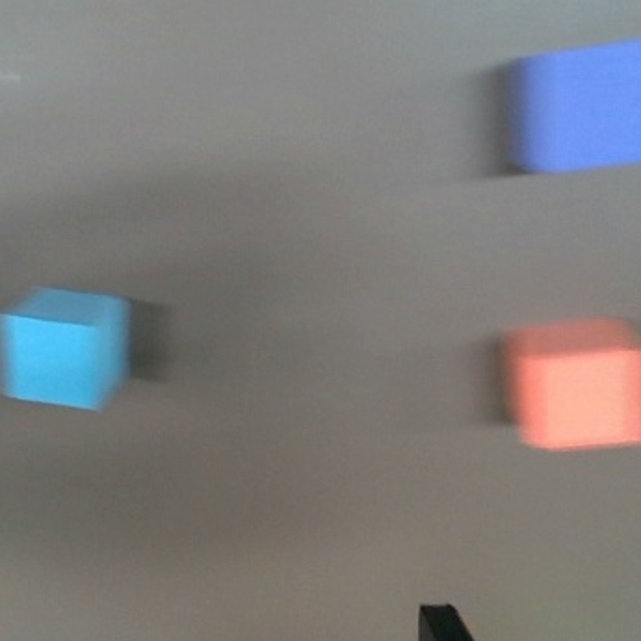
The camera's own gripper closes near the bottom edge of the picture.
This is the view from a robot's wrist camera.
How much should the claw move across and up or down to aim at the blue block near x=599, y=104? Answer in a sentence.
The lateral and vertical move bringing the gripper in line with the blue block near x=599, y=104 is 186 millimeters right and 163 millimeters up.

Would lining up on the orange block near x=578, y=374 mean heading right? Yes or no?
yes

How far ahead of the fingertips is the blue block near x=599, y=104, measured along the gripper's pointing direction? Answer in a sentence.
Moving straight along its axis, the tool tip reaches the level of the blue block near x=599, y=104 after 215 millimeters.

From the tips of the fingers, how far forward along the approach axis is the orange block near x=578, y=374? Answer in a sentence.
To be level with the orange block near x=578, y=374, the gripper must still advance 258 millimeters.

